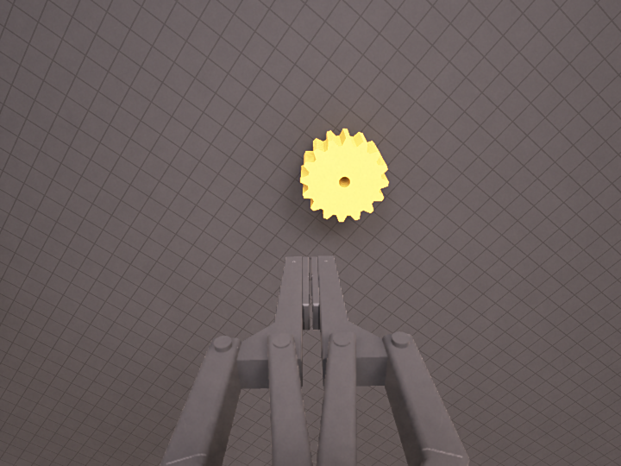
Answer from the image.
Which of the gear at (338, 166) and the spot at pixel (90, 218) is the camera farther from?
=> Checking the gear at (338, 166) against the spot at pixel (90, 218), the farther from the camera turns out to be the spot at pixel (90, 218).
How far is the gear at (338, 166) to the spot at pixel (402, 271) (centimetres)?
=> The spot at pixel (402, 271) lies at a distance from the gear at (338, 166) of about 10.0cm.
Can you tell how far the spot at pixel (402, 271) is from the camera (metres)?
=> The distance from the camera to the spot at pixel (402, 271) is 0.287m.
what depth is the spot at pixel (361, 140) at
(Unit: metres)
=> From the viewpoint of this photo, the spot at pixel (361, 140) is 0.226m away.
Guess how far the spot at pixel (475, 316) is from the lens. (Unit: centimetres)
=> Looking through the camera, the spot at pixel (475, 316) is about 30.4cm away.
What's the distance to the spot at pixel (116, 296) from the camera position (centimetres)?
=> The spot at pixel (116, 296) is at a depth of 29.6cm.
